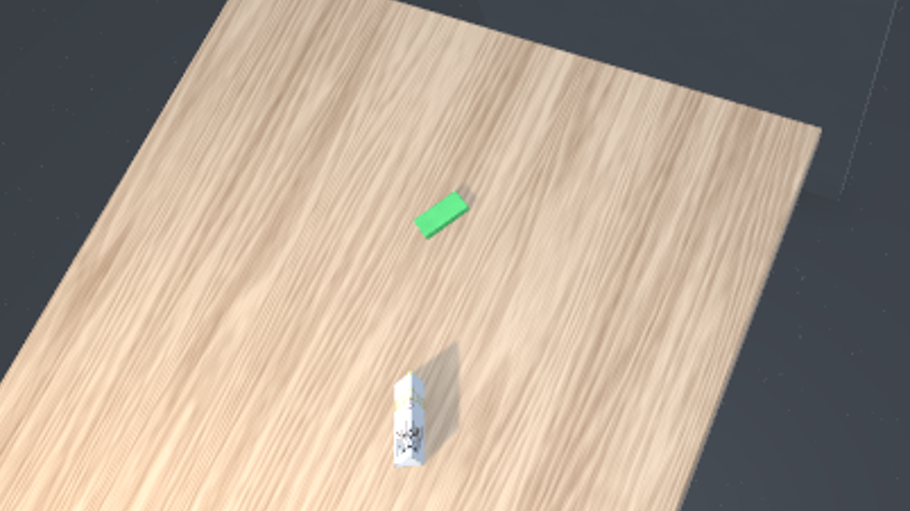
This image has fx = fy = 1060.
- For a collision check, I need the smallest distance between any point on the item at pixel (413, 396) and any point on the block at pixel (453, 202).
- 5.0 inches
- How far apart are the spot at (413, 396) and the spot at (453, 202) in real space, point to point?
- 7.2 inches
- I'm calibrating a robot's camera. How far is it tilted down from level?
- 66 degrees
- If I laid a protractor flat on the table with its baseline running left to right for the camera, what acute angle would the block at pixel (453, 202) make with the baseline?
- 34 degrees
